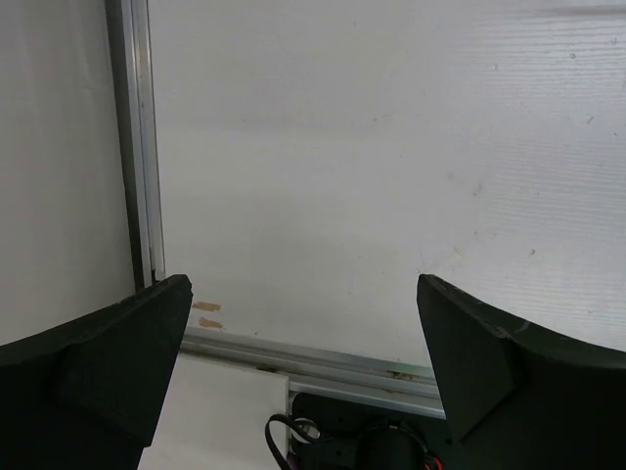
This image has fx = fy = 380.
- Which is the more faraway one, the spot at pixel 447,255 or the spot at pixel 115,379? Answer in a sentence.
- Comparing the spot at pixel 447,255 with the spot at pixel 115,379, the object at greater depth is the spot at pixel 447,255.
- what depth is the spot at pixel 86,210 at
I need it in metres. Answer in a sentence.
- From the viewpoint of this photo, the spot at pixel 86,210 is 0.40 m away.
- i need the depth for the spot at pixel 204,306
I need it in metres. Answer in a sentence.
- Along the camera's viewing axis, the spot at pixel 204,306 is 0.39 m out.
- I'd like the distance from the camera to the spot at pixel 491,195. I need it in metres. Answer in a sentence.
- The distance from the camera to the spot at pixel 491,195 is 0.29 m.
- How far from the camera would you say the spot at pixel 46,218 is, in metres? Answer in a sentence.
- The z-distance from the camera to the spot at pixel 46,218 is 0.35 m.
